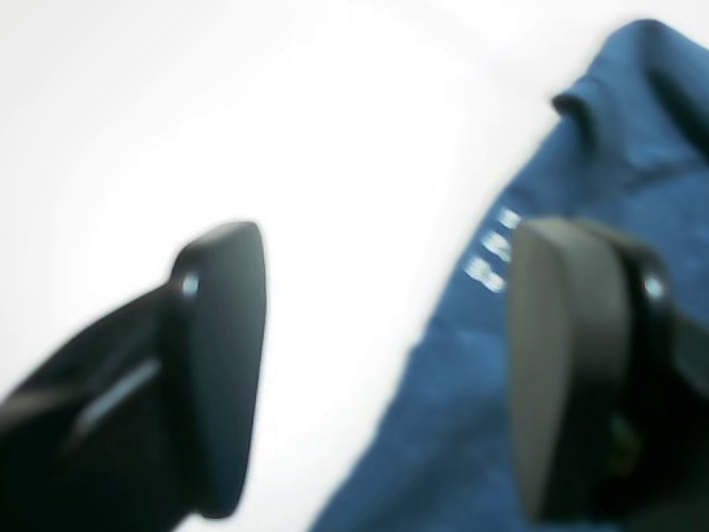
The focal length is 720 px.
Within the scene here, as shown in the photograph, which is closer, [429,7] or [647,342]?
[647,342]

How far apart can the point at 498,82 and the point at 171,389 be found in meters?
0.27

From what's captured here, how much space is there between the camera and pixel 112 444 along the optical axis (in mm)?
80

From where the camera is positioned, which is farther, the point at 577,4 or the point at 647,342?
the point at 577,4

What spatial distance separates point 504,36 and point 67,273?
224 millimetres

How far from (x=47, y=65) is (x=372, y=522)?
208 mm

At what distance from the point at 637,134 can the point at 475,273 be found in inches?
4.58

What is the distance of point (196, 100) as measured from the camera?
0.29m

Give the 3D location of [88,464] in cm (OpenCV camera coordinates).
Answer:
(-2.8, 2.1, 7.7)

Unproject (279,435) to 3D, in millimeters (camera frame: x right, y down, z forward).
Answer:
(-23, 53, 222)

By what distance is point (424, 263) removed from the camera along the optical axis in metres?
0.27

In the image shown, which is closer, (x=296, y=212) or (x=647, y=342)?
(x=647, y=342)

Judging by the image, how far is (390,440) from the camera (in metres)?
0.22

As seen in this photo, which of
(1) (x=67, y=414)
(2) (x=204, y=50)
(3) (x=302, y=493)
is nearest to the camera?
(1) (x=67, y=414)

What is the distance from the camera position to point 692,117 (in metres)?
0.32

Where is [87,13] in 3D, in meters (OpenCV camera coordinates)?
(-0.107, -0.101, 0.300)

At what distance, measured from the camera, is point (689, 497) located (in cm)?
7.7

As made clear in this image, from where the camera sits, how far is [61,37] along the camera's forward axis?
0.29 meters

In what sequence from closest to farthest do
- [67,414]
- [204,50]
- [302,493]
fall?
[67,414]
[302,493]
[204,50]

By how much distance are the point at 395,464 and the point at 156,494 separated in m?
0.14

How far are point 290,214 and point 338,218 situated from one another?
0.02 metres

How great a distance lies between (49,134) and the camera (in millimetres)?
266

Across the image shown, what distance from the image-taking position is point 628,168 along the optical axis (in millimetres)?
307
